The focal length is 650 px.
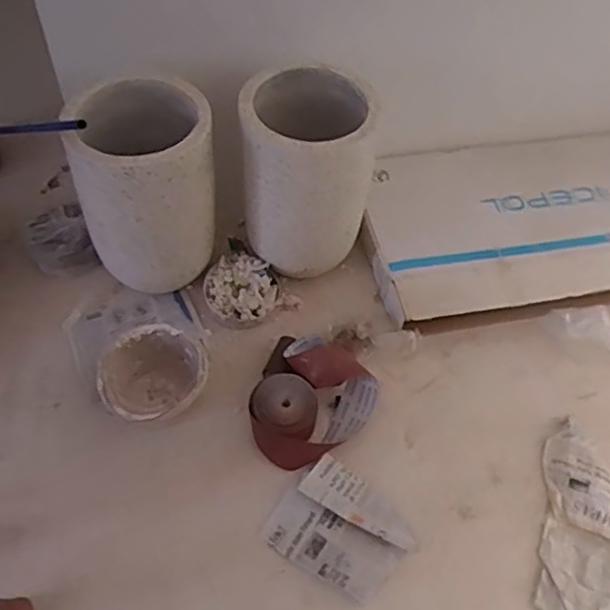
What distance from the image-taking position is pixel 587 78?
186.6 cm

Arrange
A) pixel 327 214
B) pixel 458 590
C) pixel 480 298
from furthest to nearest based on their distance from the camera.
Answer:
pixel 480 298 → pixel 327 214 → pixel 458 590

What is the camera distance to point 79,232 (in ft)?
5.896

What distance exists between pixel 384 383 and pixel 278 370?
0.894 ft

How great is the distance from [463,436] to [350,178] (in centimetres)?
70.7

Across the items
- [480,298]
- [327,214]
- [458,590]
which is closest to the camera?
[458,590]

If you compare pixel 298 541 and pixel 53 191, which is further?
pixel 53 191

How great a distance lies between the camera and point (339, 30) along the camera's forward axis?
1249 mm

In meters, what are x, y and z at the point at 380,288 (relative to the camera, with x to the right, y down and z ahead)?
(0.218, -0.048, 1.878)

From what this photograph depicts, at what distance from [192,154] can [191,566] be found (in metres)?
0.894

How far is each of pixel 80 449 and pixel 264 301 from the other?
1.925ft

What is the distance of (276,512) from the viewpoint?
1.488m

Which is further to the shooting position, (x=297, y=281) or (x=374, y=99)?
(x=297, y=281)

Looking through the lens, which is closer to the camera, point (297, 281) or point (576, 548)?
point (576, 548)

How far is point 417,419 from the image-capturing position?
5.450ft

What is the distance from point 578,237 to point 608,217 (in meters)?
0.119

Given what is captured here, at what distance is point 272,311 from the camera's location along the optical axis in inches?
69.53

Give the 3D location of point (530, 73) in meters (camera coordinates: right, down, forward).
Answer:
(0.610, -0.624, 1.764)

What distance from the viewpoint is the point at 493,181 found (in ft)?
6.342

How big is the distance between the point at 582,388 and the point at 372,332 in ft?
1.961

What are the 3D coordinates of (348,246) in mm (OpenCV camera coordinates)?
(116, -157, 1745)

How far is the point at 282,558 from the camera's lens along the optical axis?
142.8 cm

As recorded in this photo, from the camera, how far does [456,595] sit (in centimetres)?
139.8
